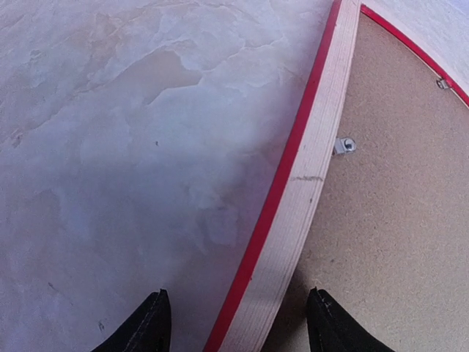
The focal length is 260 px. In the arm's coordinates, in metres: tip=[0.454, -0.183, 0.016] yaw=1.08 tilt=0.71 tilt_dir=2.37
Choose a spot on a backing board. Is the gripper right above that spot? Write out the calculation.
Backing board: at (396, 220)
Where the gripper would land: (238, 304)
Error right in the image ≈ 0.088 m
Error up in the image ≈ 0.031 m
Image right, in the arm's axes = (cos(yaw), sin(yaw)) = (cos(1.08), sin(1.08)) = (0.471, 0.882)
Image up, in the arm's axes = (-sin(yaw), cos(yaw)) = (-0.882, 0.471)
Move = error right × image right + error up × image up = 0.088 × (0.471, 0.882) + 0.031 × (-0.882, 0.471) = (0.014, 0.092) m
New position = tip + move = (0.454, -0.183) + (0.014, 0.092) = (0.468, -0.091) m
Length of the move = √(0.014² + 0.092²) = 0.093 m
Lined up (within 0.02 m)? 0.093 ≥ 0.02, so no
